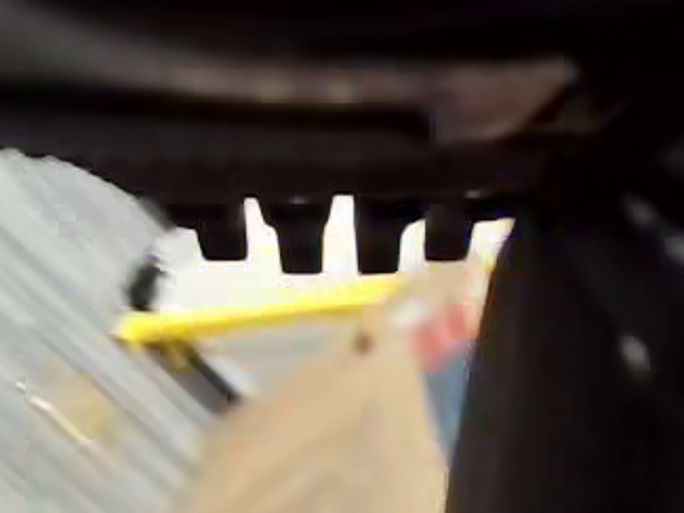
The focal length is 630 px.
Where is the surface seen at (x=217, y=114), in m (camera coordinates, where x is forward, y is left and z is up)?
(0.050, 0.010, 0.011)

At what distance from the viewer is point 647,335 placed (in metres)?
0.046

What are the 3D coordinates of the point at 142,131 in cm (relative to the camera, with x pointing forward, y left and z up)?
(5.2, 1.6, 1.0)

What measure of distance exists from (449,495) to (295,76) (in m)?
0.048

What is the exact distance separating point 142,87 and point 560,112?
0.105ft

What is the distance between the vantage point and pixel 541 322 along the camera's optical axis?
0.054 m

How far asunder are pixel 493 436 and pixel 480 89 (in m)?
0.032

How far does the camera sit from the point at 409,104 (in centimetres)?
4.9

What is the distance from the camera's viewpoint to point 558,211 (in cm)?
5.5

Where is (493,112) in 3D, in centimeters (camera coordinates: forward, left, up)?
(4.9, -1.1, 1.1)

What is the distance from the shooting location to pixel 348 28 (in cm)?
4.6

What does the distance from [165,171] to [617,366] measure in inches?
1.66

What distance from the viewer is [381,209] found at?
0.073m

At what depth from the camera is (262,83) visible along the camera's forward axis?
48 millimetres

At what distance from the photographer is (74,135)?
2.06 inches

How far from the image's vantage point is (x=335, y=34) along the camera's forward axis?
46 mm
